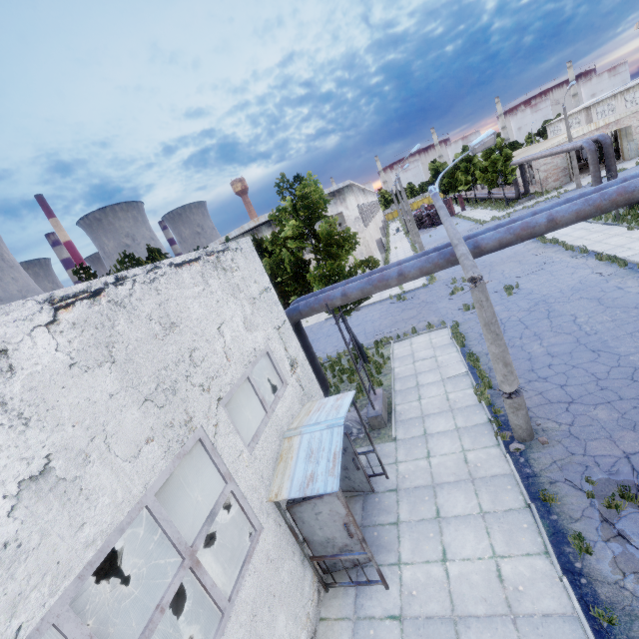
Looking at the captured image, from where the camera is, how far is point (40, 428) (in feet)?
11.2

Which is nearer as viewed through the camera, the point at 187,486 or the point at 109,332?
the point at 109,332

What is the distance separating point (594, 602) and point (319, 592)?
5143mm

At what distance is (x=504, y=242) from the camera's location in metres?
8.85

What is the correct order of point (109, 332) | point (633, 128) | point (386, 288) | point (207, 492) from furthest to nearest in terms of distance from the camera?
point (633, 128), point (207, 492), point (386, 288), point (109, 332)

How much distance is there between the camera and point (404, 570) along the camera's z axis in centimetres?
704

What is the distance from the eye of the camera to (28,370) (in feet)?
11.4

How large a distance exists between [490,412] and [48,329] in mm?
11234

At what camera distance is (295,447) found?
286 inches

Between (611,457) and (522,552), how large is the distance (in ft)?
10.7

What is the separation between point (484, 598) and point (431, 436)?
15.1 ft

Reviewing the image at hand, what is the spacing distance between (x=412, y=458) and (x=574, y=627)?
15.9 ft

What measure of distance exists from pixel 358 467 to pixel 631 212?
25.3 m

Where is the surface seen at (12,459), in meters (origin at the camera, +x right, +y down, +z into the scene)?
(-3.01, 1.38, 3.13)

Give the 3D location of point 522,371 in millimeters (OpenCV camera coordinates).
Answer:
(7279, 1878, 11445)

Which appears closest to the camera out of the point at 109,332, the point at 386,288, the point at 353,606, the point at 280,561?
the point at 109,332

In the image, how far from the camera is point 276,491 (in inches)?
255

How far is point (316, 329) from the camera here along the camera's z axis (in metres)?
26.6

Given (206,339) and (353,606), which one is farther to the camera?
(353,606)

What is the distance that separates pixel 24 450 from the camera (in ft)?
10.6

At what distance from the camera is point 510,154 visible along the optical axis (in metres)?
40.0

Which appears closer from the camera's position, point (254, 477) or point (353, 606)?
point (254, 477)

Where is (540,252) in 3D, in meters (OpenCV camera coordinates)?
(15.16, -4.62, 21.91)
